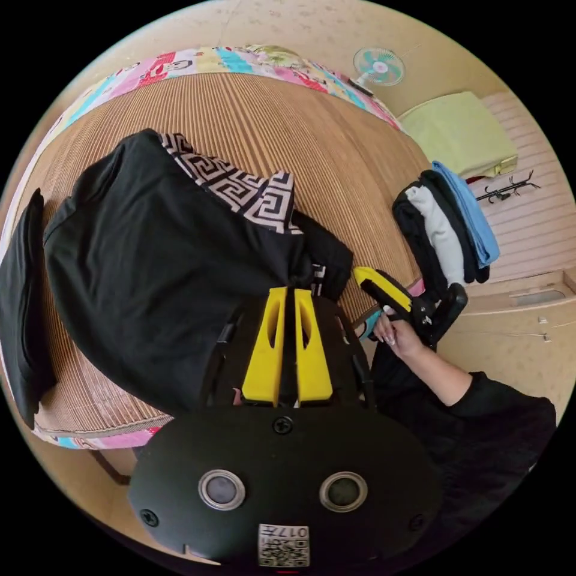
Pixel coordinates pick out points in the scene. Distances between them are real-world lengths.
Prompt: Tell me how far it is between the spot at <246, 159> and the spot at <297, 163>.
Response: 11.6 cm

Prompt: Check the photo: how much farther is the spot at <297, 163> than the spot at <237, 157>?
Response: 4.7 cm

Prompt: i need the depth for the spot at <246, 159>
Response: 28.4 cm

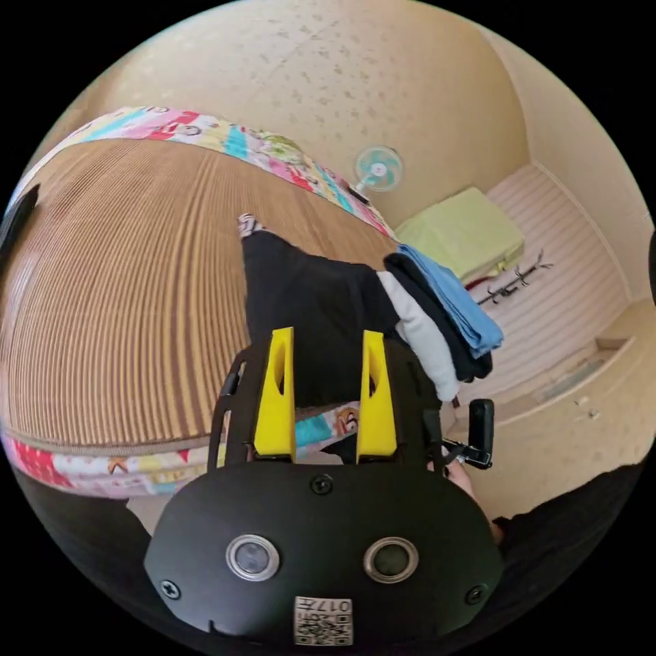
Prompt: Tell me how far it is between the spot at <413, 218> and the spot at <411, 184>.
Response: 49.4 cm

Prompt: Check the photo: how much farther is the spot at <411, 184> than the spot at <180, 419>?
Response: 146.2 cm

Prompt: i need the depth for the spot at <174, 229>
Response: 24.7 cm

